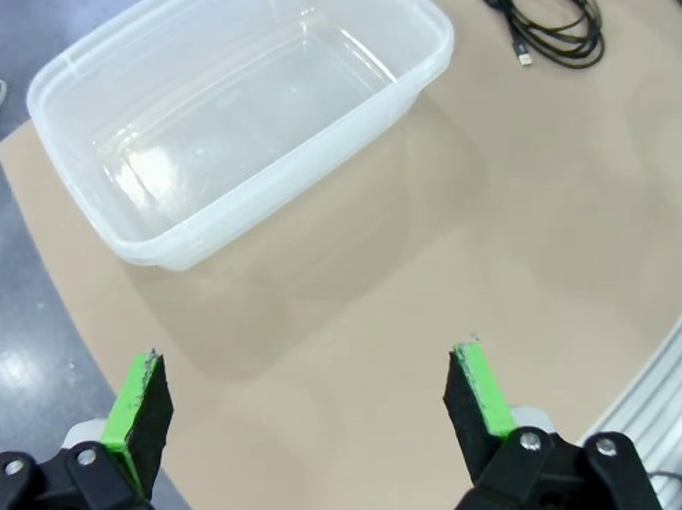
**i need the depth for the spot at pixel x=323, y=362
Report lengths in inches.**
16.3

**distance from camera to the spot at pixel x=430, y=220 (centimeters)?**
46.1

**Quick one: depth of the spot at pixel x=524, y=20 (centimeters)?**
53.9

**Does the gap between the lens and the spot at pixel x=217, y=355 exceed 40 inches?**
no

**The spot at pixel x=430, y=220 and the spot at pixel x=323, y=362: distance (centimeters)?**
16.4

